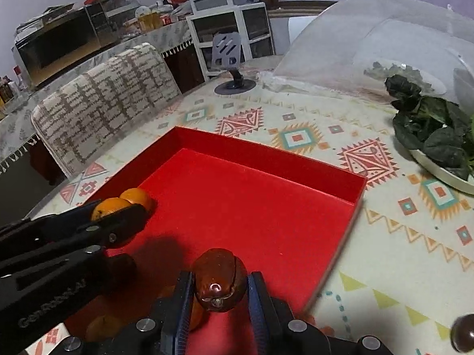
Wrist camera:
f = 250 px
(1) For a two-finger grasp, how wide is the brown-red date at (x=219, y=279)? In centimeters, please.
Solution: approx. 2.4 cm
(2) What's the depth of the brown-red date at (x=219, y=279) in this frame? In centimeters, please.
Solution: approx. 10.9 cm
